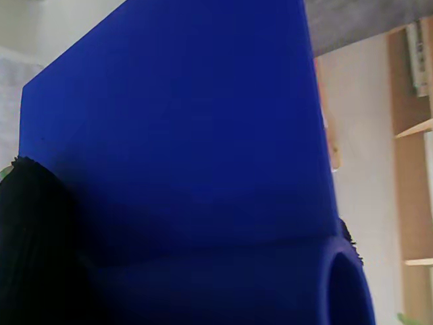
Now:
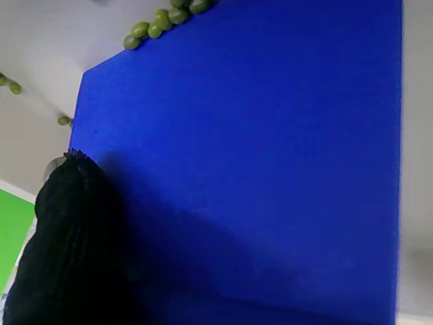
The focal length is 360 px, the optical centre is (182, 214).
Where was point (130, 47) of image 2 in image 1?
moved
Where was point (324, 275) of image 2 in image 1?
on the gripper
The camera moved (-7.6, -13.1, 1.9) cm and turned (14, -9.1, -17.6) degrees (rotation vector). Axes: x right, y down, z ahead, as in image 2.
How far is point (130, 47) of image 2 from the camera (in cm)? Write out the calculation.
Same point in image 1: it moved, so can't triangulate
Depth by eye ≈ 11.9 cm
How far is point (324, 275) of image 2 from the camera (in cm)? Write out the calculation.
Same point in image 1: it moves with the camera, so can't triangulate
Depth by eye ≈ 6.0 cm
